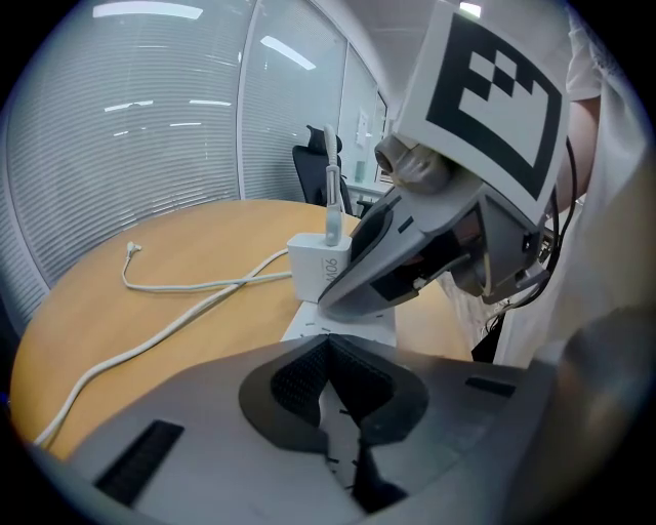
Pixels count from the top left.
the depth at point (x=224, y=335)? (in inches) 4.7 in.
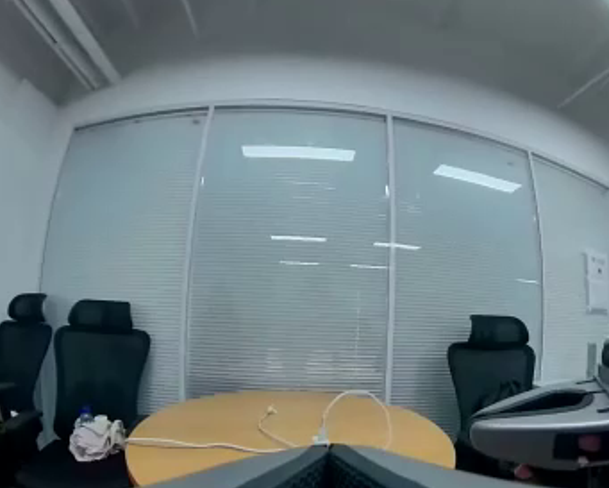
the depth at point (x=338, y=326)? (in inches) 51.1 in.
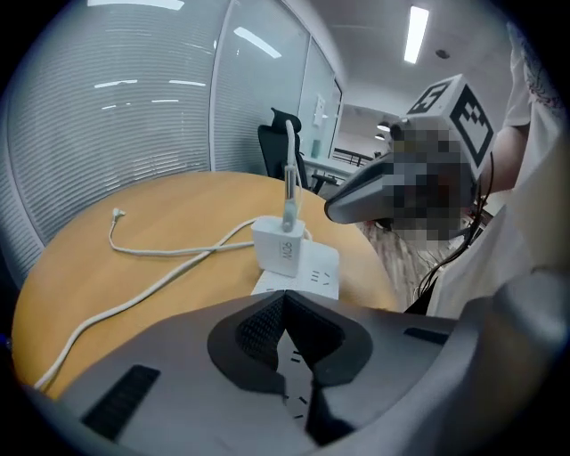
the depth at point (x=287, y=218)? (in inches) 4.3 in.
